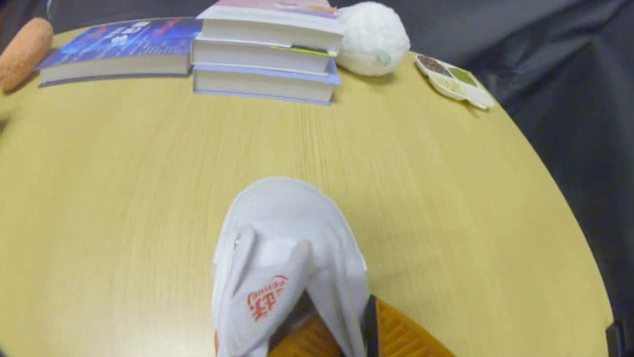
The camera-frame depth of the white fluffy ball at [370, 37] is 33.5 centimetres.
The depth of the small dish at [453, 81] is 46.7 centimetres.
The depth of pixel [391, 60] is 36.6 centimetres.
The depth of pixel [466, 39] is 60.6 centimetres.
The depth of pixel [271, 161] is 25.7 centimetres.
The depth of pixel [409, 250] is 21.6 centimetres.
